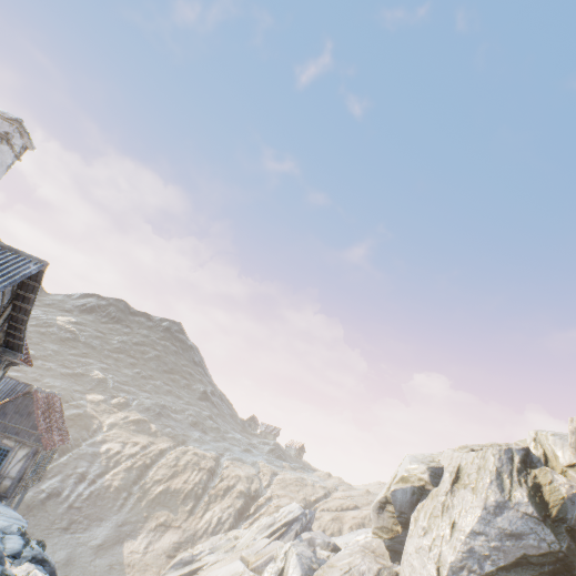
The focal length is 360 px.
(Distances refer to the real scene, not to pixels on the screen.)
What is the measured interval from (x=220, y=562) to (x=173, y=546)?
756cm

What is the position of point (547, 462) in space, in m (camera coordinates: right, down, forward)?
(18.23, 12.34, 23.64)

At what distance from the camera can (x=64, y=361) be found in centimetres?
7902

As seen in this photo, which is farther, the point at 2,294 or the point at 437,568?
the point at 437,568

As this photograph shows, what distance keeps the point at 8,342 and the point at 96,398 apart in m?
65.9

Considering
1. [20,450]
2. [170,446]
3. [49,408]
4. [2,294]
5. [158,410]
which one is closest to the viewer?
[2,294]

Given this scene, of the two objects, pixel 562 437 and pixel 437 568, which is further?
pixel 562 437

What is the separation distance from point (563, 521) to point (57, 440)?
108 feet

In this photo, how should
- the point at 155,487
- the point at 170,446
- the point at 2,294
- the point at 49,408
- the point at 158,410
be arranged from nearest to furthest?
1. the point at 2,294
2. the point at 49,408
3. the point at 155,487
4. the point at 170,446
5. the point at 158,410

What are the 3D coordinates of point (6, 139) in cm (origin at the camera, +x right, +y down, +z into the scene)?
(-1035, -536, 1375)

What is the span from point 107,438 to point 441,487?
51323 mm

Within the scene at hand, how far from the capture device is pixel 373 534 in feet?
107

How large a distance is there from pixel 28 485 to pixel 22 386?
645 cm

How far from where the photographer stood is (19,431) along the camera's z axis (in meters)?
21.3

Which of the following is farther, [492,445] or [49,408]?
[492,445]

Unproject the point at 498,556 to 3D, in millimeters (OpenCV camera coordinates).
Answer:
(12886, 16489, 20208)

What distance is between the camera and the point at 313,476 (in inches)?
3008

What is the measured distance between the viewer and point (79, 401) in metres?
64.5

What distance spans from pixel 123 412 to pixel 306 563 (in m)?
51.1

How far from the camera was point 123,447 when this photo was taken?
2196 inches

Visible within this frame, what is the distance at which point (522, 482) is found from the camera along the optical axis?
2245cm

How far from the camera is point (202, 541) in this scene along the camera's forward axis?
4196 centimetres

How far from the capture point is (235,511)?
48.2 meters
